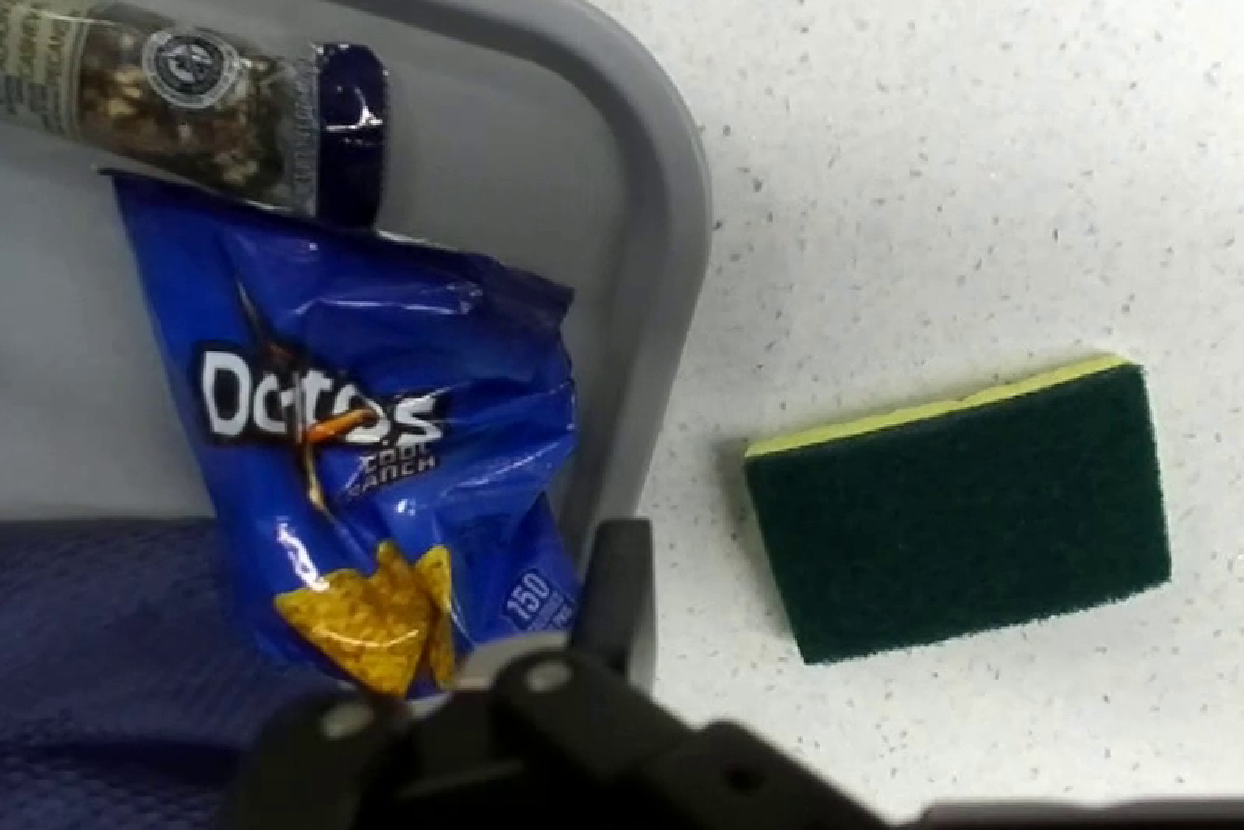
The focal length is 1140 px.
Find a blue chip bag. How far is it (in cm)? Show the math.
Pixel: (365, 354)
Edges: (197, 456), (564, 352)
Apparent size = sqrt((564 - 197)^2 + (456 - 352)^2) = 381 px
True size ≈ 9.3 cm
Depth = focal length * true size / apparent size = 1140 * 9.3 / 381 = 27.8 cm
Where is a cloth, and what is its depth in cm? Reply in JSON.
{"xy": [11, 698], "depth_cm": 31.4}
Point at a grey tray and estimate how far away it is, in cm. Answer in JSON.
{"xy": [5, 414], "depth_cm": 31.9}
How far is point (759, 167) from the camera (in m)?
0.292
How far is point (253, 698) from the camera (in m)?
0.349
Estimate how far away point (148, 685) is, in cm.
34.5
